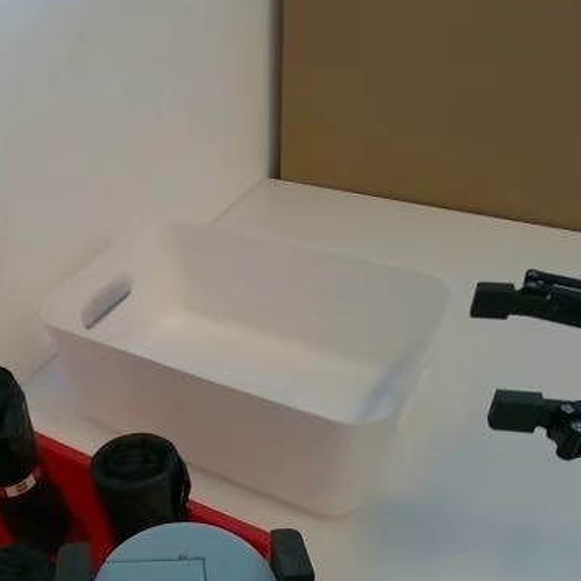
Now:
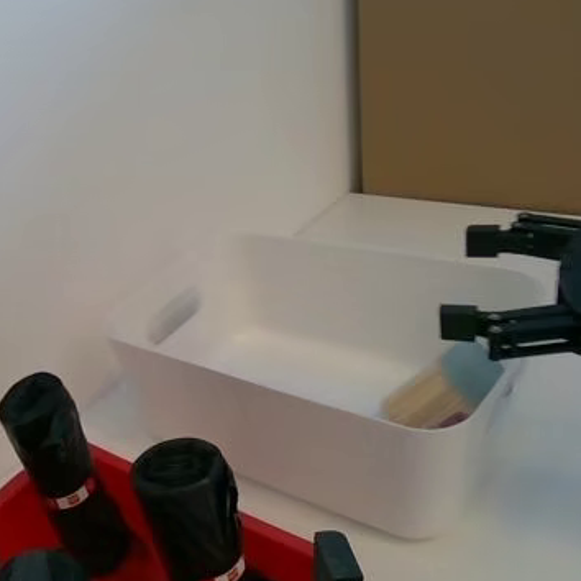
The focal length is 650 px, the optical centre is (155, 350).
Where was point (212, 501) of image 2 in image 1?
[168, 494]
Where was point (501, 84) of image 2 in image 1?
[412, 87]
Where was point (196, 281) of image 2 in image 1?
[128, 267]
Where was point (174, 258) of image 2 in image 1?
[105, 241]
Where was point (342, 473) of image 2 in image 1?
[271, 458]
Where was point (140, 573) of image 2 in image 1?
hidden
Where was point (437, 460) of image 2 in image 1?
[359, 448]
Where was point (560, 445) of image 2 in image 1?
[455, 428]
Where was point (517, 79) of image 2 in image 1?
[426, 84]
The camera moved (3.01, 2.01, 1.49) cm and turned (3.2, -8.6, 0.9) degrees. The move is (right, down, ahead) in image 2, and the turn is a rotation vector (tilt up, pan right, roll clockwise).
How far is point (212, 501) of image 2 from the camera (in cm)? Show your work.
In image 1: (168, 494)
Lens distortion: small
Corrected for the turn = (168, 494) rotated by (-3.2, 8.6, -0.9) degrees = (270, 534)
Parallax in x = 270 - 212 = 58 px
Pixels from centre = 270 - 155 = 115 px
Depth = (focal length * move right - pixels from centre * move ahead) / parallax = (650 * 3.01 - 115 * 1.49) / 58 = (1956.5 - 171.35) / 58 = 1785.15 / 58 = 30.8 cm
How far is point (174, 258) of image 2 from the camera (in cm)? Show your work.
In image 1: (105, 241)
Lens distortion: small
Corrected for the turn = (105, 241) rotated by (-3.2, 8.6, -0.9) degrees = (201, 278)
Parallax in x = 201 - 174 = 27 px
Pixels from centre = 201 - 155 = 46 px
Depth = (focal length * move right - pixels from centre * move ahead) / parallax = (650 * 3.01 - 46 * 1.49) / 27 = (1956.5 - 68.54) / 27 = 1887.96 / 27 = 69.9 cm
